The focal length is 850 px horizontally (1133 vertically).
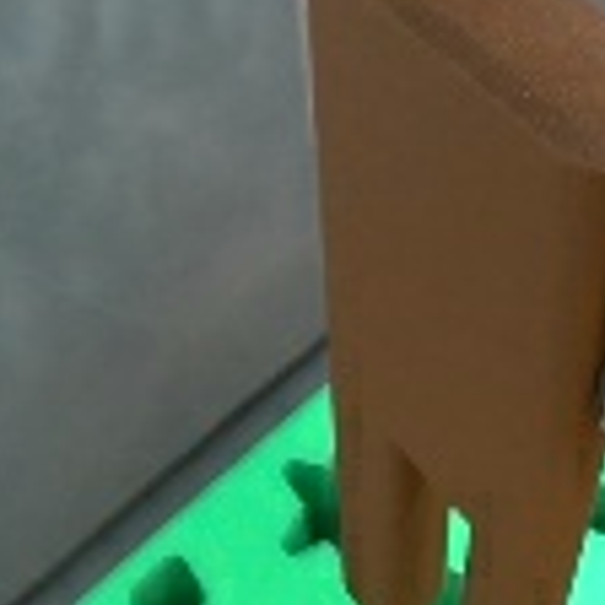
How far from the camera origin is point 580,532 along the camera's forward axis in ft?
0.528

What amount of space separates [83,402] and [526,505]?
0.329m

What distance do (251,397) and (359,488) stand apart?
28.8 centimetres

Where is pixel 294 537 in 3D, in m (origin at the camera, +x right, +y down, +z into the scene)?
(-0.003, 0.081, 0.387)

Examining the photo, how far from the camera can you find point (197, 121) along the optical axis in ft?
1.511

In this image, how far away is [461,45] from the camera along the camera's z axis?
0.123 m

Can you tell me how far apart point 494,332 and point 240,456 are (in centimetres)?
34.9

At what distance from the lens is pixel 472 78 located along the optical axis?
119 mm

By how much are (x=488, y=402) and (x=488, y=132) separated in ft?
0.138

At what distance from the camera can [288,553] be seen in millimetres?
385

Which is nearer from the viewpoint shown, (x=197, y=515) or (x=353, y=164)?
(x=353, y=164)

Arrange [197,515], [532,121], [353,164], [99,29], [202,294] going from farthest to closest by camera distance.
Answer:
[202,294] → [99,29] → [197,515] → [353,164] → [532,121]

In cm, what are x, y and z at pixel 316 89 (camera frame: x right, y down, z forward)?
(0.3, -2.8, 15.4)

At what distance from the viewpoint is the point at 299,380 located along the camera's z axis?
505mm

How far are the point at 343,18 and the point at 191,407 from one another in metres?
0.351

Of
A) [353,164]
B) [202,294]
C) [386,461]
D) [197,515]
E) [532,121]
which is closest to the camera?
[532,121]

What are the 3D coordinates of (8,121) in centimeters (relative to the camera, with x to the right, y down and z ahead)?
(-13.2, -6.1, 41.7)

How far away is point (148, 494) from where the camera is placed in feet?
1.517

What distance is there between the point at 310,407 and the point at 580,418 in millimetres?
283

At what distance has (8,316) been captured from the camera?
424 millimetres

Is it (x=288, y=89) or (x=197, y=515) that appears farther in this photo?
(x=288, y=89)

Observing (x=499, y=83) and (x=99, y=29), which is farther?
(x=99, y=29)

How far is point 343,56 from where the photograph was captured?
0.143 metres
